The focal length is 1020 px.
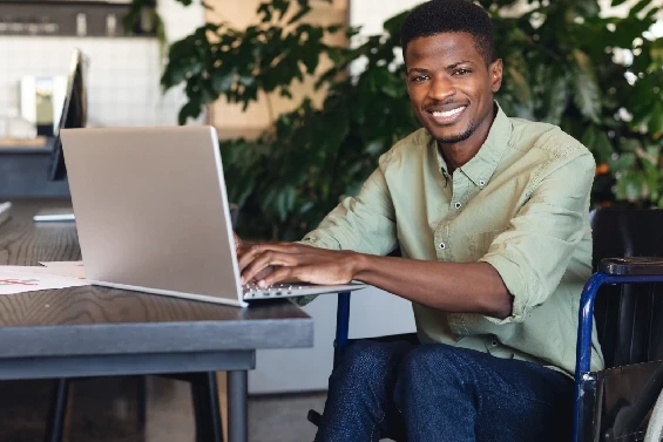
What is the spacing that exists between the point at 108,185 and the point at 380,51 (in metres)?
2.15

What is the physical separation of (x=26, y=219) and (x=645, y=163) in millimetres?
2049

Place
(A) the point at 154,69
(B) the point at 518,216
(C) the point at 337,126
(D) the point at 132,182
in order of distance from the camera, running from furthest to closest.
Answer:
(A) the point at 154,69, (C) the point at 337,126, (B) the point at 518,216, (D) the point at 132,182

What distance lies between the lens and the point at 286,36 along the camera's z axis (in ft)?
10.9

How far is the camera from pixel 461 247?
1.69 metres

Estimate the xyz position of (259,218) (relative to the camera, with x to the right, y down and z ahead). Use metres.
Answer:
(-0.25, -0.01, 3.58)

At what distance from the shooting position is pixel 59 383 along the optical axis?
224 centimetres

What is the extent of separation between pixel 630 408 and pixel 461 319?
30 centimetres

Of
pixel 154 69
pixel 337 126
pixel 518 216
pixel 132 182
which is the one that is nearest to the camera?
pixel 132 182

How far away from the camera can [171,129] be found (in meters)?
1.11

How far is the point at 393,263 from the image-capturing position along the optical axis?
4.54ft

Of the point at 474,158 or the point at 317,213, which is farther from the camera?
the point at 317,213

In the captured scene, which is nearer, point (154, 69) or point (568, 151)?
point (568, 151)

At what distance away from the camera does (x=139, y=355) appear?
106 cm

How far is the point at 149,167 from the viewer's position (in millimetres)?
1170

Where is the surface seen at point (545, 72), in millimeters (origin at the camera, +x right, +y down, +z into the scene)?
(683, -476, 3259)

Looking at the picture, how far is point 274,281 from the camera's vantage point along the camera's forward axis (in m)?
1.28

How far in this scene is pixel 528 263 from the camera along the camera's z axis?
4.75 ft

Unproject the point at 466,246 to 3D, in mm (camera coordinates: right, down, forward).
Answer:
(223, 43, 1685)

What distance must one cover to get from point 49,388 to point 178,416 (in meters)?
0.61

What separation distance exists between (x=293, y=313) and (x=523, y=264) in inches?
17.8

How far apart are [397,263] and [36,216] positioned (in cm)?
131
